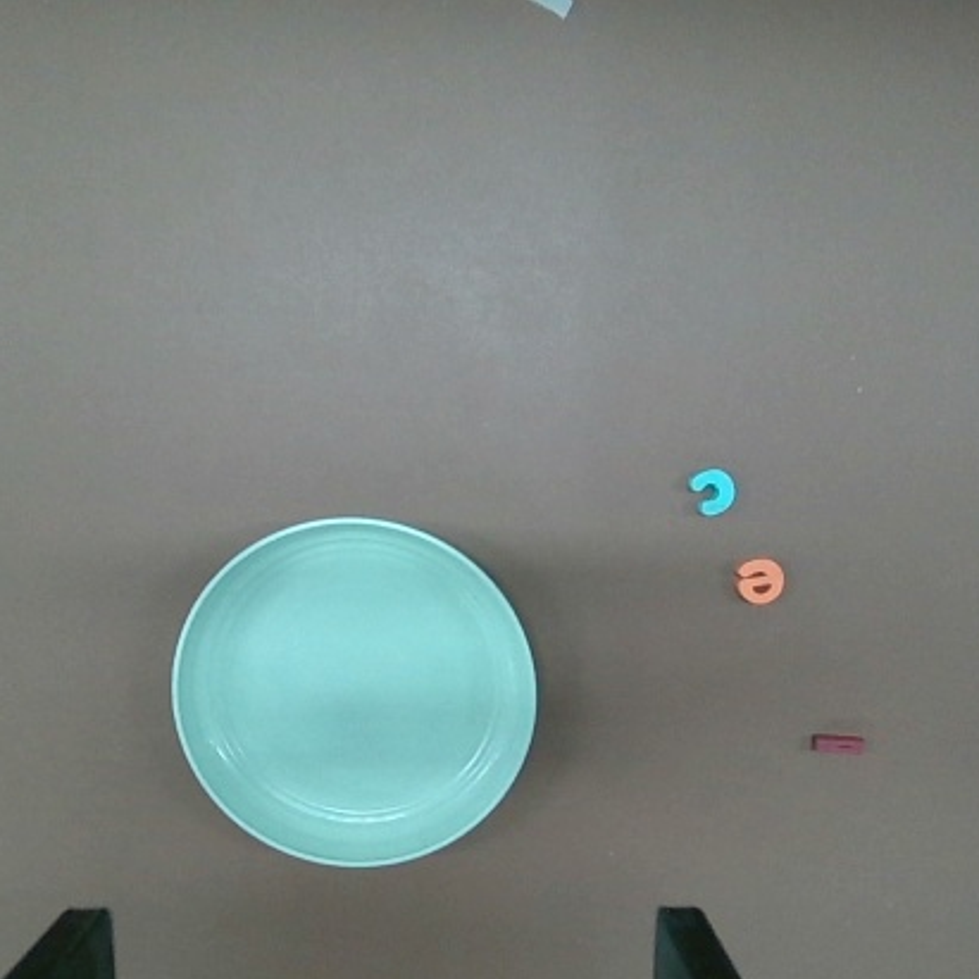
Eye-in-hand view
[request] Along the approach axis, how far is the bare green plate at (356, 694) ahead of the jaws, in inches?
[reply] 14.0in.
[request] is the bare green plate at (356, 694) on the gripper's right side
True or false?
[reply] False.
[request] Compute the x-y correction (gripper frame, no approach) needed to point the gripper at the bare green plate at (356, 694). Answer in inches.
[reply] 1.6in to the left, then 1.3in down.
